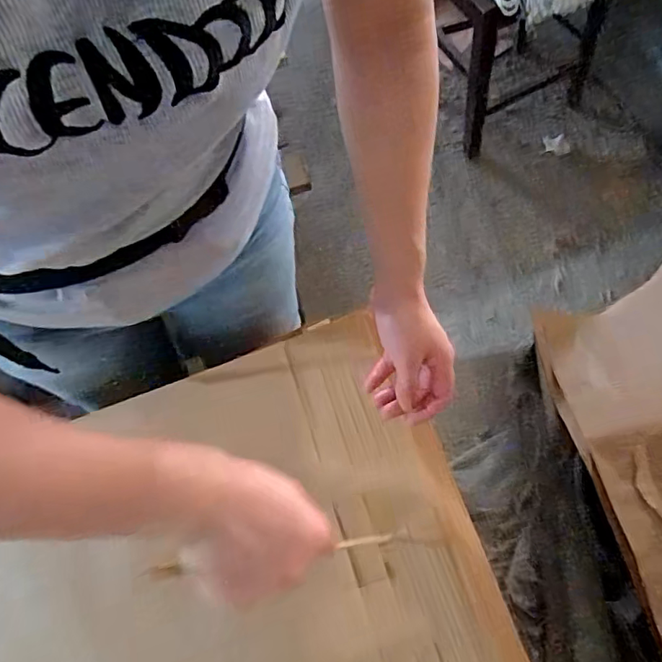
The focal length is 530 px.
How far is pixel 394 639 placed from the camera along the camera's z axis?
0.449 meters

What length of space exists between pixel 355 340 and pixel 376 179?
0.669 feet

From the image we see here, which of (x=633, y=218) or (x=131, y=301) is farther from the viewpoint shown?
(x=633, y=218)

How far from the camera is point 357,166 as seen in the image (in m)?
0.431

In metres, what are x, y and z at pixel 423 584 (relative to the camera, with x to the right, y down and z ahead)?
(0.083, 0.219, 0.466)

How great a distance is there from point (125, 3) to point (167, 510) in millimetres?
251

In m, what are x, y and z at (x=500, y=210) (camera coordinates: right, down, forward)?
(0.472, -0.334, 1.405)

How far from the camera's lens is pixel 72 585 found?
1.641 ft

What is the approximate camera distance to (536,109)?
58.26 inches

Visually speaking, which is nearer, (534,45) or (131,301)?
(131,301)

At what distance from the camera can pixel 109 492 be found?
31.0cm

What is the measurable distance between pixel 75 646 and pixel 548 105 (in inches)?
62.45

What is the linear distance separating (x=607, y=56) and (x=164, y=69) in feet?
5.004

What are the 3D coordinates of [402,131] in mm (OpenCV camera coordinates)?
(56, -154, 397)

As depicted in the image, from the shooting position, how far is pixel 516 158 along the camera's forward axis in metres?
1.448

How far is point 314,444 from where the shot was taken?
0.539 metres

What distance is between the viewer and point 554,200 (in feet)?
4.590

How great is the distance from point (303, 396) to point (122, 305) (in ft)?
0.677

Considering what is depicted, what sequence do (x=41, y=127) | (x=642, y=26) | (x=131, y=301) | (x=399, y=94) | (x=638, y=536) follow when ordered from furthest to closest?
(x=642, y=26)
(x=638, y=536)
(x=131, y=301)
(x=399, y=94)
(x=41, y=127)

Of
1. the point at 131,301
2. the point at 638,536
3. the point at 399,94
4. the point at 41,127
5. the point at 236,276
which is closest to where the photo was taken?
the point at 41,127

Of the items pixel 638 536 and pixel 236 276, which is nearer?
pixel 236 276

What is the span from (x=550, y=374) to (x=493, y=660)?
70.0cm

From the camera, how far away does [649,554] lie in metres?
0.783
